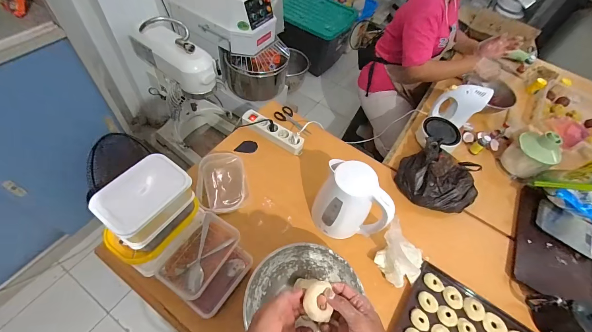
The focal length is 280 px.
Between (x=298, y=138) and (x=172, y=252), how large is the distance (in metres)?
0.502

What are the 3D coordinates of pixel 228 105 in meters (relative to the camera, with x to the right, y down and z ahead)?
(-0.404, -0.363, 1.670)

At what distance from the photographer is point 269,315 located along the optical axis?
0.362m

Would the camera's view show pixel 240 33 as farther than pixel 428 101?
Yes

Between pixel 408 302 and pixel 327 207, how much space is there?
12.52 inches

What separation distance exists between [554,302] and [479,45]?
1052 millimetres

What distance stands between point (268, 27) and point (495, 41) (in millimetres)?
1049

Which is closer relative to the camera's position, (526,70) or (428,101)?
(428,101)

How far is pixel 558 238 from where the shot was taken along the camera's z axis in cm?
87.6

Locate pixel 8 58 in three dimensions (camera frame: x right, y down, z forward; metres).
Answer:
(-0.847, -0.317, 0.815)

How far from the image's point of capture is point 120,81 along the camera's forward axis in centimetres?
149.7

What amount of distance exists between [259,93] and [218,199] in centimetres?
97.6

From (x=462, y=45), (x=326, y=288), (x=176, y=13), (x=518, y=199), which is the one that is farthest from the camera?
(x=176, y=13)

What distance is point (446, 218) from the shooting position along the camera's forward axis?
892 millimetres

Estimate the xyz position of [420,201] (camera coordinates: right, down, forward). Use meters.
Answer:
(0.374, 0.106, 0.831)

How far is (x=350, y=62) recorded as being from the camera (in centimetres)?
224.4

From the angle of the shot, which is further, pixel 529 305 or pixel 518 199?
pixel 518 199

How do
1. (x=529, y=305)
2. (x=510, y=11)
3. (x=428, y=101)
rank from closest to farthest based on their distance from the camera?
(x=529, y=305) < (x=428, y=101) < (x=510, y=11)

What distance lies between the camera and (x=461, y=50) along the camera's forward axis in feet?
4.183

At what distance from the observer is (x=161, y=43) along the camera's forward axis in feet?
3.812

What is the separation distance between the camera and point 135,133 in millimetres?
1687

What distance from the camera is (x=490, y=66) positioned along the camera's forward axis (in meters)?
1.008

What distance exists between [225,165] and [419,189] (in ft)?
1.913
